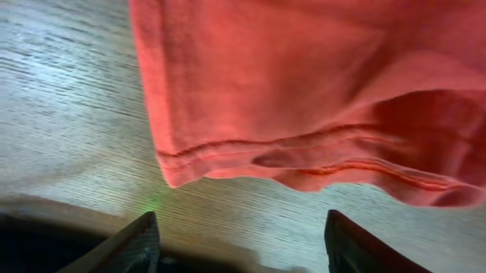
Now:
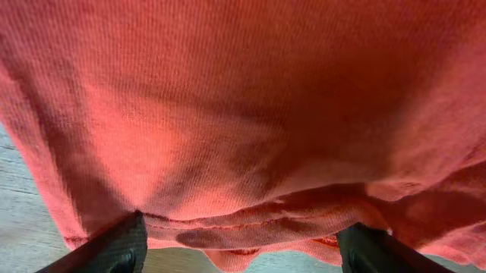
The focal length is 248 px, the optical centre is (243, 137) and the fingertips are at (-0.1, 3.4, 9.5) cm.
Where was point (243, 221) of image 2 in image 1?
[319, 142]
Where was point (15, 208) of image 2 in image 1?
[115, 132]
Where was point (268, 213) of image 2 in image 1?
[344, 131]
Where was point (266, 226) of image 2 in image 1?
[340, 145]
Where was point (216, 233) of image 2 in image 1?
[290, 154]
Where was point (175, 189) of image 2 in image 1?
[263, 104]
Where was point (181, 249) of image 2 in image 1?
[250, 180]
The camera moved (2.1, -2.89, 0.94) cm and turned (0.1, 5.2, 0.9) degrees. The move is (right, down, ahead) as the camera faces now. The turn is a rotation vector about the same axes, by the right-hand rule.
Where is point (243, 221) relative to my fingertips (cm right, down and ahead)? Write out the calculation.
Match in image 1: (319, 142)
Lens distortion: small
Without the rotation = (319, 142) rotated by (-0.1, -5.2, -0.9) degrees = (295, 141)
Parallax in y = 141 - 221 = -80 px
Pixels from centre = 141 - 137 = 4 px
Depth = (focal length × move down - pixels from centre × move ahead) / parallax = (248 × (-2.89) - 4 × 0.94) / (-80) = (-716.72 - 3.76) / (-80) = -720.48 / (-80) = 9.0 cm
Right of the camera = (x - centre x) × depth / focal length = (243 - 243) × 9.0 / 248 = 0.0 cm
Down from the camera = (y - centre y) × depth / focal length = (221 - 137) × 9.0 / 248 = 3.0 cm
Offset = (right, down, depth) - fingertips = (0.0, 3.0, 9.0) - (-0.1, 3.4, 9.5) = (0.1, -0.4, -0.5) cm
If I closed now, would that point be between the fingertips? yes
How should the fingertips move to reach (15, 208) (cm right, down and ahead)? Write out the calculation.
Match in image 1: (115, 132)
Lens distortion: small
Without the rotation = (115, 132) rotated by (-0.1, -5.2, -0.9) degrees = (85, 134)
Parallax in y = 134 - 208 = -74 px
Pixels from centre = 134 - 137 = -3 px
Depth = (focal length × move down - pixels from centre × move ahead) / parallax = (248 × (-2.89) - (-3) × 0.94) / (-74) = (-716.72 - (-2.82)) / (-74) = -713.9 / (-74) = 9.6 cm
Right of the camera = (x - centre x) × depth / focal length = (15 - 243) × 9.6 / 248 = -8.8 cm
Down from the camera = (y - centre y) × depth / focal length = (208 - 137) × 9.6 / 248 = 2.7 cm
Offset = (right, down, depth) - fingertips = (-8.8, 2.7, 9.6) - (-0.1, 3.4, 9.5) = (-8.7, -0.7, 0.1) cm
If I closed now, would that point be between the fingertips? no
